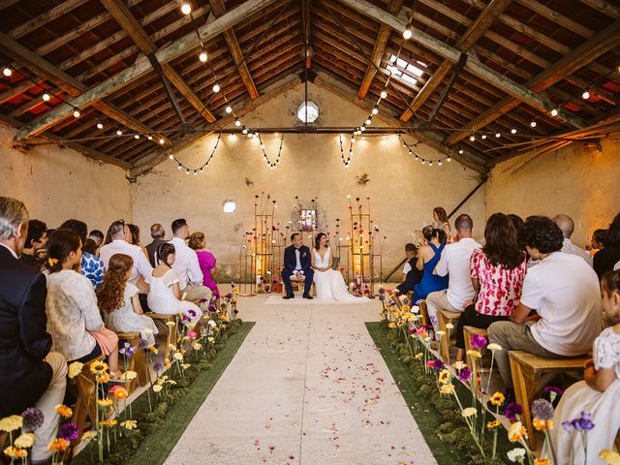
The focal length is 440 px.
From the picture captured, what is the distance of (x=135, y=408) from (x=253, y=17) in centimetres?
690

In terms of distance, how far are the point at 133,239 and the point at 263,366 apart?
2577mm

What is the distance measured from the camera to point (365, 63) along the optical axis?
9.47m

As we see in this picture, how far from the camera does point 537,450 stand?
2477 mm

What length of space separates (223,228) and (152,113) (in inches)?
134

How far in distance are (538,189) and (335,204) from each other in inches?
186

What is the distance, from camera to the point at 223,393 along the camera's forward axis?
342 cm

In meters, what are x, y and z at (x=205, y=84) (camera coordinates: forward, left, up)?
(9.30, 2.21, 3.14)

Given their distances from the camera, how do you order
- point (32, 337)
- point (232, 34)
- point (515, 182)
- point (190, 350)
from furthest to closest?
point (515, 182), point (232, 34), point (190, 350), point (32, 337)

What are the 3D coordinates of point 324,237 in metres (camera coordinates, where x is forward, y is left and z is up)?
(8.55, -0.27, -0.10)

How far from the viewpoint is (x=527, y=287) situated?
8.76 feet

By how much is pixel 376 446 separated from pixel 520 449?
1.20 metres

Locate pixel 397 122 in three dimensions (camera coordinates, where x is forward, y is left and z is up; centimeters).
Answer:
(1116, -224, 281)

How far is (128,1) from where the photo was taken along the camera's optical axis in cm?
583

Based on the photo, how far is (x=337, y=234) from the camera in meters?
11.5

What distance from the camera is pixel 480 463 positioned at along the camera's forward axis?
2.19 metres

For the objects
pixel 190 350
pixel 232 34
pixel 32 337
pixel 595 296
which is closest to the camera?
pixel 32 337

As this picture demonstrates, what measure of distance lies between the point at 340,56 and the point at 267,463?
9093 mm

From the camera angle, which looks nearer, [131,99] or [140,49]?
[140,49]

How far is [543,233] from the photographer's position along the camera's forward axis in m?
2.64

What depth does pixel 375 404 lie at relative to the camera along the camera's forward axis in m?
3.17

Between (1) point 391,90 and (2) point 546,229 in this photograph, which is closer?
(2) point 546,229

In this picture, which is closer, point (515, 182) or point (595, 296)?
point (595, 296)
